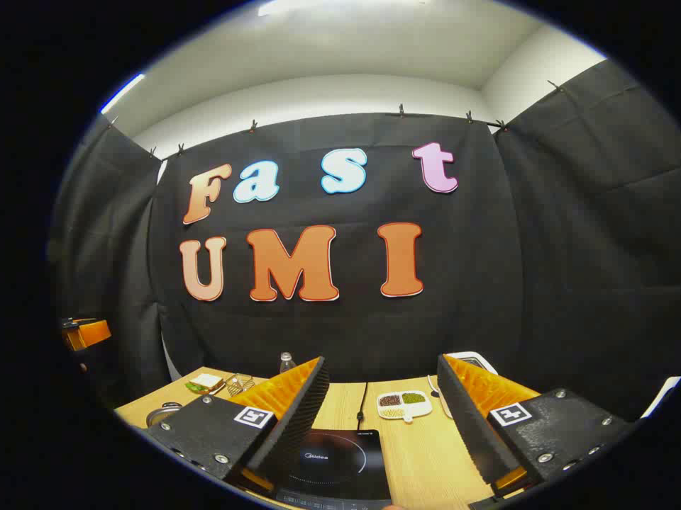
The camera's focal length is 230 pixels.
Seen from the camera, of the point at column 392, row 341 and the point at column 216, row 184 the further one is the point at column 216, row 184.
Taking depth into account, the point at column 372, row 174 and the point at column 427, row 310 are 668mm apart.
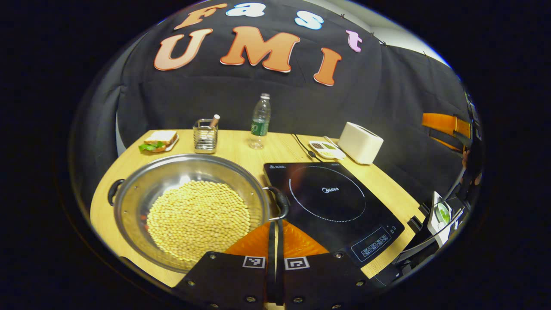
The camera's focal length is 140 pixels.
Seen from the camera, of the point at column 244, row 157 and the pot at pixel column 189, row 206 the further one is the point at column 244, row 157.
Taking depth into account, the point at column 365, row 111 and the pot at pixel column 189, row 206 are 930mm apart.
